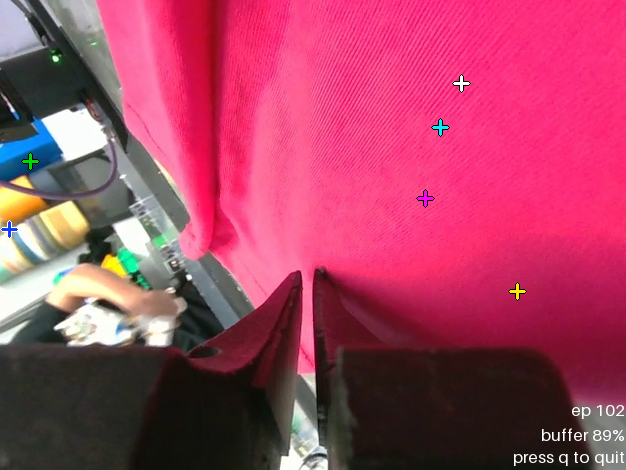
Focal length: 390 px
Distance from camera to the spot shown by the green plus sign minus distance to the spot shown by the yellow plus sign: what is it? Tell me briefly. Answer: Around 2185 mm deeper.
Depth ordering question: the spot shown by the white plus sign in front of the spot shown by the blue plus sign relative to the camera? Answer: yes
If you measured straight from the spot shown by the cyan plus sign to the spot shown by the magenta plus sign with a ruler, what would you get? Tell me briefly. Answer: Looks like 17 mm.
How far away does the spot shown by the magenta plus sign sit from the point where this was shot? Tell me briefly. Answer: 86 mm from the camera.
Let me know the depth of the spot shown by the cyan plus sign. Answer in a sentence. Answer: I'd estimate 74 mm.
